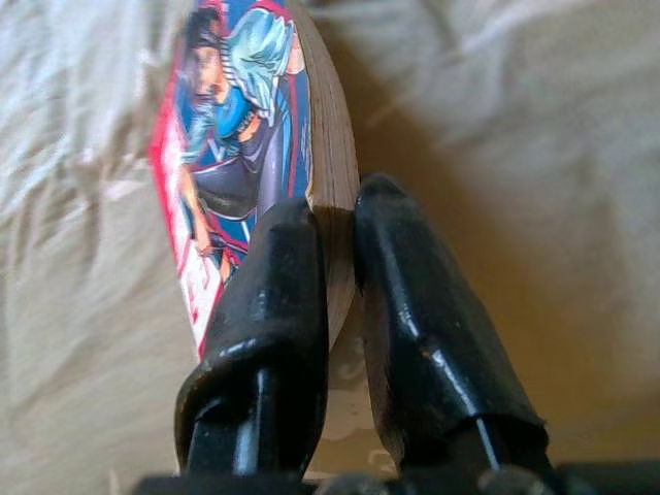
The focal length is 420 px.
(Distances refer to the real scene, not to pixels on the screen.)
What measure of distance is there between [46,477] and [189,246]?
8.41 inches

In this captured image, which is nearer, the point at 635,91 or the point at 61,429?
the point at 635,91

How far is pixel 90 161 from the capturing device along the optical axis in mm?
321

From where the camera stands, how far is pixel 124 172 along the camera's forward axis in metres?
0.296

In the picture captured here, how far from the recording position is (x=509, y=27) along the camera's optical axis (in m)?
0.170

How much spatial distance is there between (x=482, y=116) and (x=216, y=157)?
11.5 centimetres

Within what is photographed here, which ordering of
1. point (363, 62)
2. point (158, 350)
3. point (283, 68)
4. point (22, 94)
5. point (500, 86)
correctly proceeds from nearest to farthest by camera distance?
point (283, 68) → point (500, 86) → point (363, 62) → point (158, 350) → point (22, 94)

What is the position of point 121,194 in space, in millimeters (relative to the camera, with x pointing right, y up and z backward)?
(-147, 36, -295)

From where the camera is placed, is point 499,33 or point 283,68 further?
point 499,33

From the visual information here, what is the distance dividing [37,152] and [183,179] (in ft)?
0.767

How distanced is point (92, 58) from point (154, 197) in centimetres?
17.0

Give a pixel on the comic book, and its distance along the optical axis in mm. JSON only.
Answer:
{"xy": [249, 155], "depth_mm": 152}

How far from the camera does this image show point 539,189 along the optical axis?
157mm

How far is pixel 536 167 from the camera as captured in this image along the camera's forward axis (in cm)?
15.8

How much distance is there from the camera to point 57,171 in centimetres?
34.3

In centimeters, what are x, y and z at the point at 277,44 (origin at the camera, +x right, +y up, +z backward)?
(-1.7, 6.9, -14.1)

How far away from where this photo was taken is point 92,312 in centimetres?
29.1

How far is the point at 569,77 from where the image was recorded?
0.155 m
